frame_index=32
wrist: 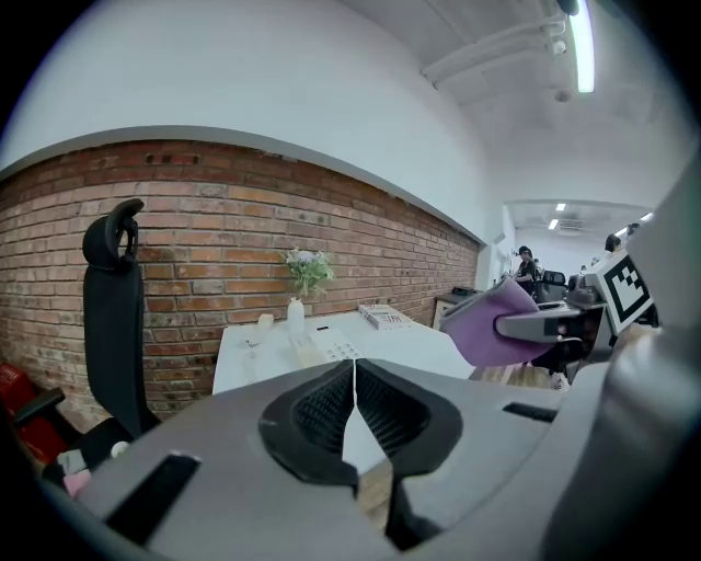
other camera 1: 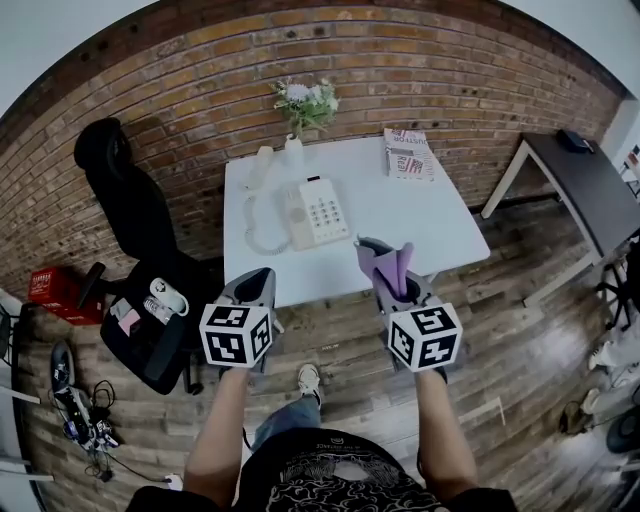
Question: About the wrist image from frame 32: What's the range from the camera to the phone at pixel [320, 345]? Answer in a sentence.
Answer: The camera is separated from the phone at pixel [320, 345] by 41.4 cm.

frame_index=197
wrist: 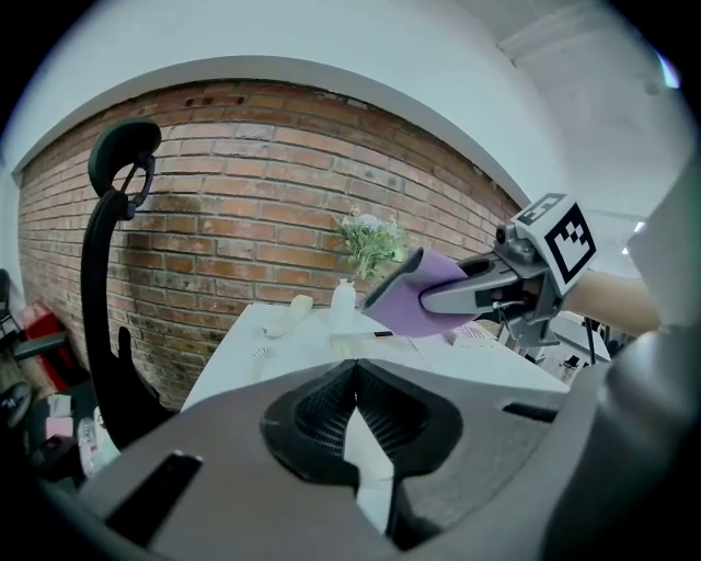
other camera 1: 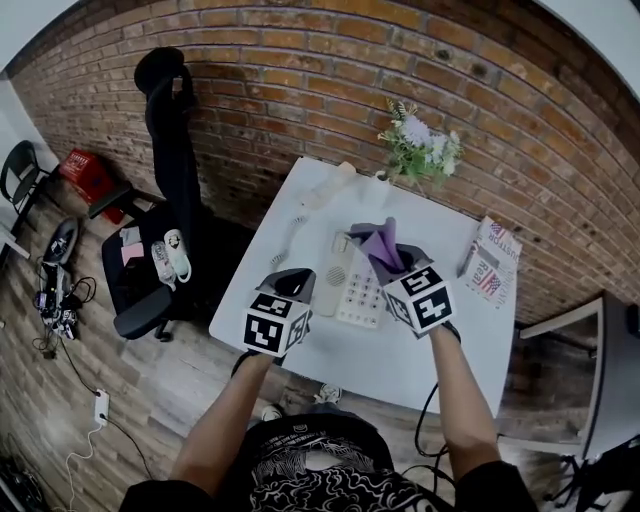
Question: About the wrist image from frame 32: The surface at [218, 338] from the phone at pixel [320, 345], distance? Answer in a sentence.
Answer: Going straight from the surface at [218, 338] to the phone at pixel [320, 345] covers 45.3 cm.

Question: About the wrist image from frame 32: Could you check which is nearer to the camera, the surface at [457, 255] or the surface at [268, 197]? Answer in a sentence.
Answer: Comparing how far the surface at [457, 255] and the surface at [268, 197] are from the camera, the nearer is the surface at [268, 197].

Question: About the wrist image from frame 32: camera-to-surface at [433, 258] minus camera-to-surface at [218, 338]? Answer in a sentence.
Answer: The extra depth of the surface at [433, 258] over the surface at [218, 338] is 79.8 cm.

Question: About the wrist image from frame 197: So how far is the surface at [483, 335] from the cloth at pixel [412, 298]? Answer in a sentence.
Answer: The actual distance between the surface at [483, 335] and the cloth at pixel [412, 298] is close to 45.1 cm.

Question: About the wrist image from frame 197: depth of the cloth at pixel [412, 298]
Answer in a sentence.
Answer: The camera depth at the cloth at pixel [412, 298] is 18.6 cm.

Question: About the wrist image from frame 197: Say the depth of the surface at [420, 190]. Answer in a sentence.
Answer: From the lens, the surface at [420, 190] is about 53.4 cm away.

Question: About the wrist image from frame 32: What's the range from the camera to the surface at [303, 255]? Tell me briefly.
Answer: The surface at [303, 255] is at a depth of 58.2 cm.

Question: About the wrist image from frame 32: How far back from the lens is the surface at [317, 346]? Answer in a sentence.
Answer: From the lens, the surface at [317, 346] is about 40.7 cm away.

